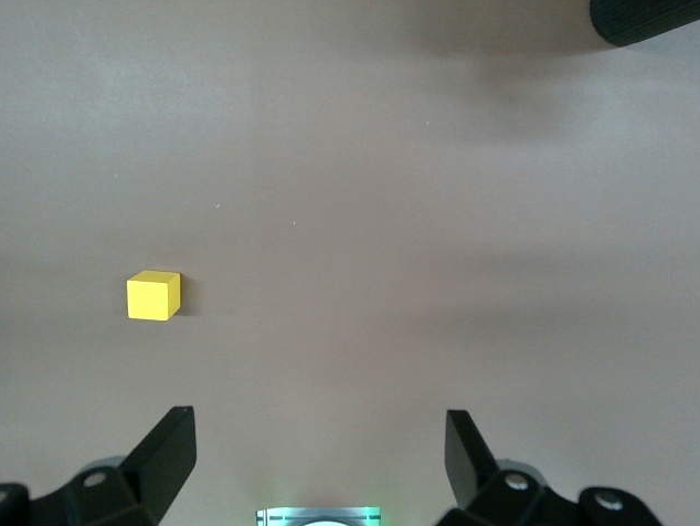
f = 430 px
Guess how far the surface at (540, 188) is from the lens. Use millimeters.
about 554 mm
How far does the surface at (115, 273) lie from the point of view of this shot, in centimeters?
about 56.7 cm
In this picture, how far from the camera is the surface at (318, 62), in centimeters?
about 51.0 cm
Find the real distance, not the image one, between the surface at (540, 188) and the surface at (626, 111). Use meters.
about 0.140 m
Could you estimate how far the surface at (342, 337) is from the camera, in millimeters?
about 598 mm
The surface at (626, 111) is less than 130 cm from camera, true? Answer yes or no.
yes
